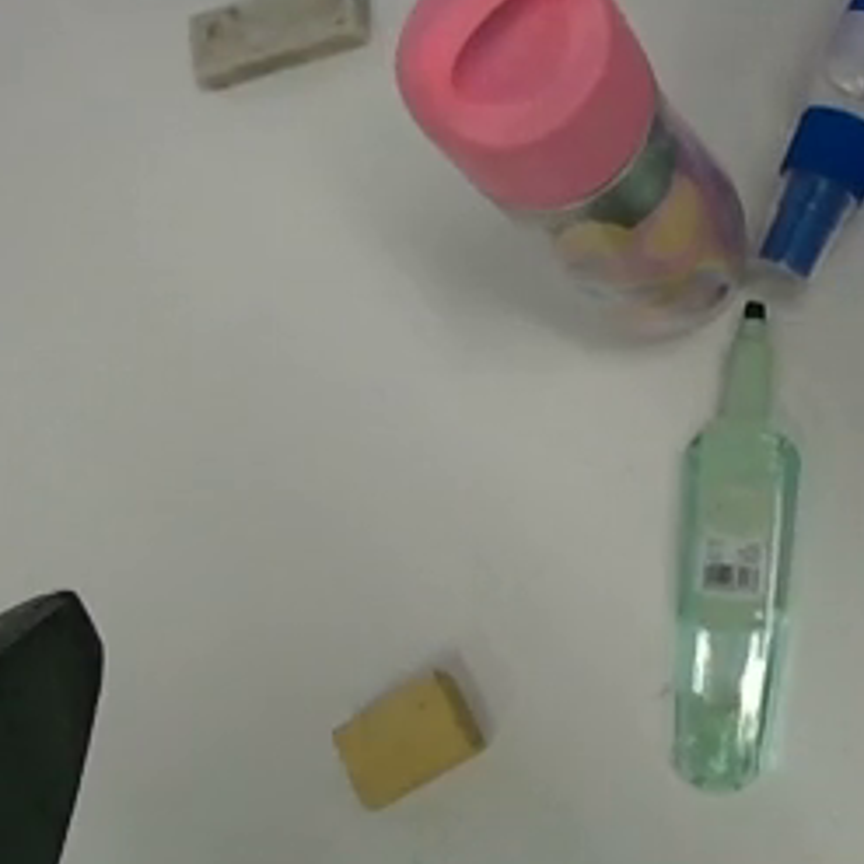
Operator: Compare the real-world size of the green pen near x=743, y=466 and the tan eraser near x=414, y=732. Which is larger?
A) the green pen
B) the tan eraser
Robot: A)
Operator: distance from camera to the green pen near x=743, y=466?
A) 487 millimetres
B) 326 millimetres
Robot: B)
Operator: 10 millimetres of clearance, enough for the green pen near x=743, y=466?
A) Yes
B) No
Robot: B)
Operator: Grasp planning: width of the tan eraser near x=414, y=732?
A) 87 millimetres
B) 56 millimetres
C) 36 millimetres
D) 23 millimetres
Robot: D)
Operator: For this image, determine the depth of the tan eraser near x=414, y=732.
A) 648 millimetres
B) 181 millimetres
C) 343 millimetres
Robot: C)
